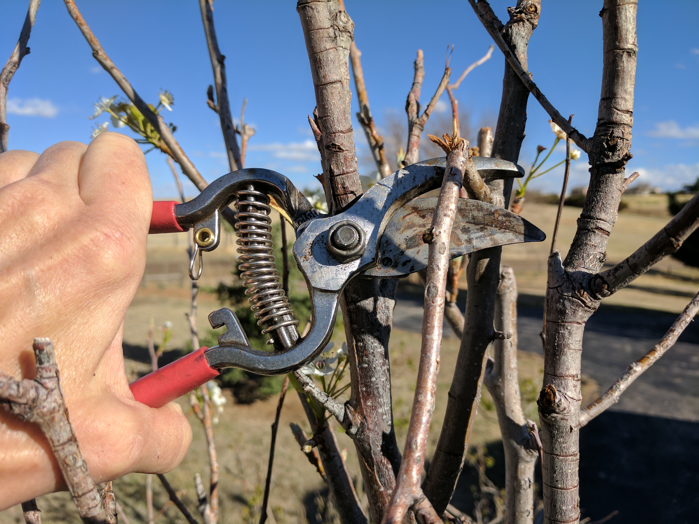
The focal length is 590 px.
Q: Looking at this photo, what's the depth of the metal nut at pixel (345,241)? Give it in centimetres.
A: 20.6 centimetres
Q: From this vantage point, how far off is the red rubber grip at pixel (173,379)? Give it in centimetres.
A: 20.5 centimetres
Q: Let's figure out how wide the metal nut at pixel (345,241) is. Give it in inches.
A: 0.6 inches
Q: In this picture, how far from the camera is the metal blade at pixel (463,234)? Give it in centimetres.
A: 19.7 centimetres
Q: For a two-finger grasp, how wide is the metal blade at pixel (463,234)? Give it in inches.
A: 0.8 inches
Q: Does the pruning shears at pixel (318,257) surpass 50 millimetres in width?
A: yes
